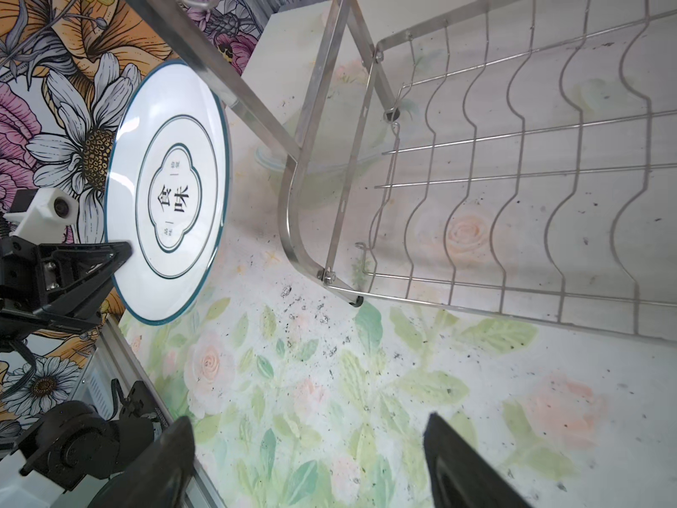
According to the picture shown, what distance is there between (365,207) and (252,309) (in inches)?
7.92

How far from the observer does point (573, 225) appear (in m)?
0.258

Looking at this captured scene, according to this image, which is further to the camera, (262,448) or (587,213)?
(262,448)

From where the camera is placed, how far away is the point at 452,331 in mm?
273

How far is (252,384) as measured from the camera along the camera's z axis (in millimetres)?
351

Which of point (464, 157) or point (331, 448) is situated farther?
point (464, 157)

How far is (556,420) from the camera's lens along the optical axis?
22.6 cm

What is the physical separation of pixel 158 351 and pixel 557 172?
0.575m

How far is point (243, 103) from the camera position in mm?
167

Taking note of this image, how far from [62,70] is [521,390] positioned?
0.704m

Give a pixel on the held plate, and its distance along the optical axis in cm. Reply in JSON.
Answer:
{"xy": [169, 189], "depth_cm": 23.5}

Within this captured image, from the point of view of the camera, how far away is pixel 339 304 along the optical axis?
33.1 centimetres

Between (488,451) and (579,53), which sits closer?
(488,451)

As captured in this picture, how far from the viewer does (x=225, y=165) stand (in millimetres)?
190

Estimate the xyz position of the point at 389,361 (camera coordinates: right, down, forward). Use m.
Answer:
(0.050, 0.101, 0.288)

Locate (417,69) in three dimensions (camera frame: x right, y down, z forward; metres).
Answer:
(0.097, -0.217, 0.381)

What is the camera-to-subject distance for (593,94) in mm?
282

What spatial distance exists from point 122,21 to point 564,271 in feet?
2.251
